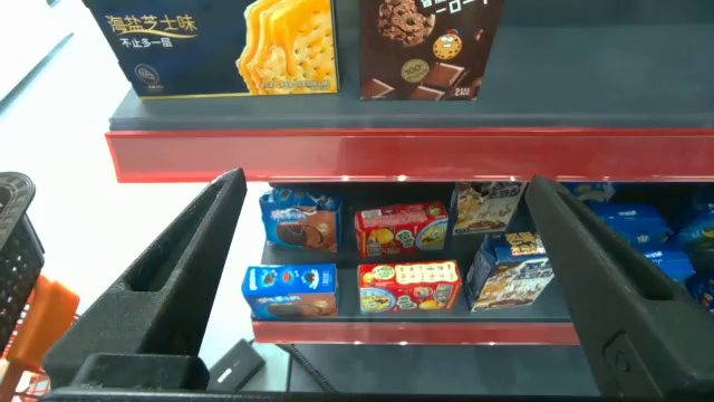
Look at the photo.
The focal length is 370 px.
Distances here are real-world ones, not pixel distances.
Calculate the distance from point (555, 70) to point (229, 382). around 112.0 centimeters
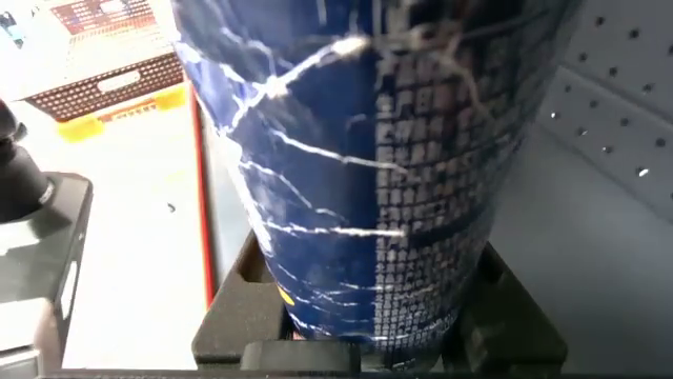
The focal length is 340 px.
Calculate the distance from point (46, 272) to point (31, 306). around 4.1 centimeters
